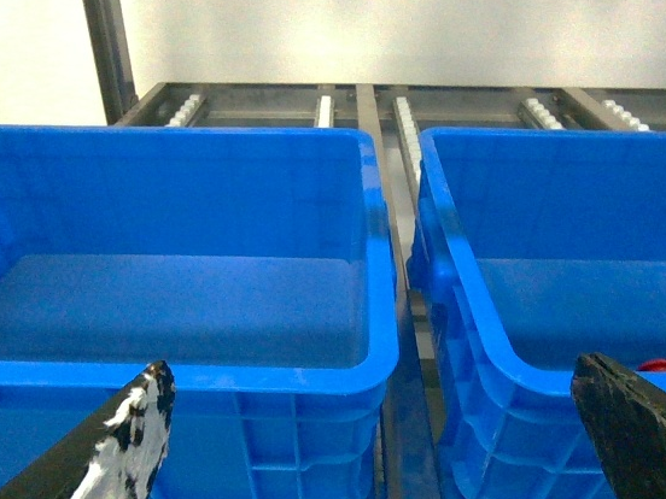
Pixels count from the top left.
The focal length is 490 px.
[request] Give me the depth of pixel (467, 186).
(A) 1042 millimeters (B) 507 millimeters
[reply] (B) 507 millimeters
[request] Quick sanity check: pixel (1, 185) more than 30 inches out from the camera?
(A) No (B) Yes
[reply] (A) No
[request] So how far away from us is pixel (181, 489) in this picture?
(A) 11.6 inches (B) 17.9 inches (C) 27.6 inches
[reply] (A) 11.6 inches
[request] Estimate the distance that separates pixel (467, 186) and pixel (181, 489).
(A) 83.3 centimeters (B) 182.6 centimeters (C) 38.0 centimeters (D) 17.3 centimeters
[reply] (C) 38.0 centimeters
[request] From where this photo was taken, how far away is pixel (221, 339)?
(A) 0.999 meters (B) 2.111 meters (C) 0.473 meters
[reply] (C) 0.473 meters
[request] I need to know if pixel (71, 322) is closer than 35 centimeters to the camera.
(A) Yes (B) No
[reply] (B) No
